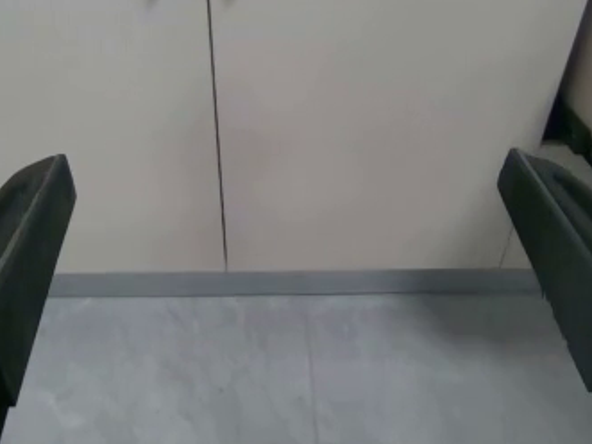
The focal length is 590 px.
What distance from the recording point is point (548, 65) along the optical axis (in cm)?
68.1

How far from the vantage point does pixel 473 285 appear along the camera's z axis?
1.002 meters

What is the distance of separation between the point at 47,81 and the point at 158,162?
167mm

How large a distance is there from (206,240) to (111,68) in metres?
0.293

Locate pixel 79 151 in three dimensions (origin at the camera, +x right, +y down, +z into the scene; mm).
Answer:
(-278, -90, 713)

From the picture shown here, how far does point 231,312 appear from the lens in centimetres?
96.9

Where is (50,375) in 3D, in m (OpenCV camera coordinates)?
(-0.379, 0.236, 0.867)

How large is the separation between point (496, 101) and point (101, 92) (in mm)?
473

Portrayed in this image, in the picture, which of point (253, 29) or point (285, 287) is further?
point (285, 287)

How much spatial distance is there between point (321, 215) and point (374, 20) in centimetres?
28.7

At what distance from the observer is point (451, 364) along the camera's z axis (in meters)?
0.911

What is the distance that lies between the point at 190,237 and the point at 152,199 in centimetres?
8.5

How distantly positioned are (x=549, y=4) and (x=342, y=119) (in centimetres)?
25.5

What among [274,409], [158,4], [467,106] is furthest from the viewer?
[274,409]

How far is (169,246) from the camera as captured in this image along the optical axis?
838mm

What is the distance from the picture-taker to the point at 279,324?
956mm

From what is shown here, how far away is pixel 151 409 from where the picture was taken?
2.742 ft

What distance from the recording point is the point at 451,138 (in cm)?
74.2

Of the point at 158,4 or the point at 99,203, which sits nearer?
the point at 158,4

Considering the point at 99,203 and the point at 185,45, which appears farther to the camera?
the point at 99,203

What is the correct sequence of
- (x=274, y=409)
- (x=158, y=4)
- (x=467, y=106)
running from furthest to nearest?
(x=274, y=409) > (x=467, y=106) > (x=158, y=4)

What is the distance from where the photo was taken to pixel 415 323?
0.967m

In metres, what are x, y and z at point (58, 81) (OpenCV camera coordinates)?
(-0.279, -0.164, 0.646)
